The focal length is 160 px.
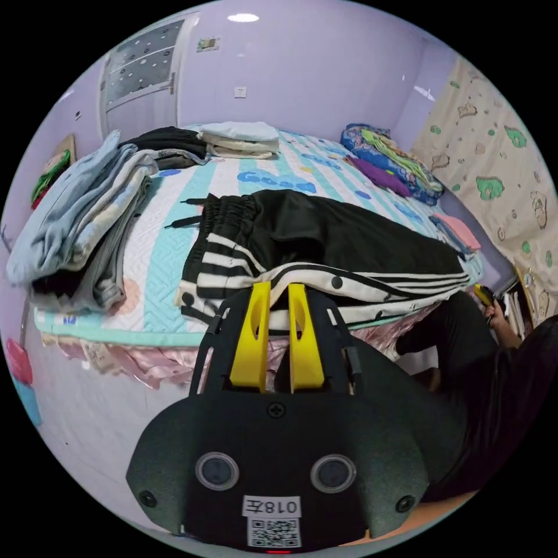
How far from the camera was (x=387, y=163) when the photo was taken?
1261mm

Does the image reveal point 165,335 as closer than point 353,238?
Yes

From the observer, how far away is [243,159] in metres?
0.751

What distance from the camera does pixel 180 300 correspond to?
0.944ft

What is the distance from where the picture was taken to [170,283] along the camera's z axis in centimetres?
31.3

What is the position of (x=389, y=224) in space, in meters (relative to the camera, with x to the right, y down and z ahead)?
(0.502, -0.271, 0.624)

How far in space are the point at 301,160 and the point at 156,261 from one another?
42.30 inches

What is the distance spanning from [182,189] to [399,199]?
1.543 m

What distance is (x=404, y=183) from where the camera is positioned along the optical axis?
117.9cm

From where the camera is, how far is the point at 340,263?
413 mm

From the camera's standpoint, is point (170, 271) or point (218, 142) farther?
point (218, 142)

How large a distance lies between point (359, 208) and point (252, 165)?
0.584 metres

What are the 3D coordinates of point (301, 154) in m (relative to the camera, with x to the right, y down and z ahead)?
(0.164, -0.993, 1.018)

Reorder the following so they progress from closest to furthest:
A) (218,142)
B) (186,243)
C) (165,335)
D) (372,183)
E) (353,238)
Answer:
(165,335) < (186,243) < (353,238) < (218,142) < (372,183)

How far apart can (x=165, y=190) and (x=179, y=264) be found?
0.397 m

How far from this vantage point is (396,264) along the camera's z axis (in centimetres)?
50.0

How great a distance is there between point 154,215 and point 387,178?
1.616 meters

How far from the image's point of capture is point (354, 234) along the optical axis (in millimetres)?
495

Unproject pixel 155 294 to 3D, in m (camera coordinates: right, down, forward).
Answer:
(-0.272, 0.024, 0.293)

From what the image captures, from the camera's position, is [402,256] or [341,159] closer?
[402,256]

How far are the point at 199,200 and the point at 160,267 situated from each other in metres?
0.278

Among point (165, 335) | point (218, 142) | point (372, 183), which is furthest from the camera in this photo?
point (372, 183)

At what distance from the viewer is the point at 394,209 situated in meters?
0.880
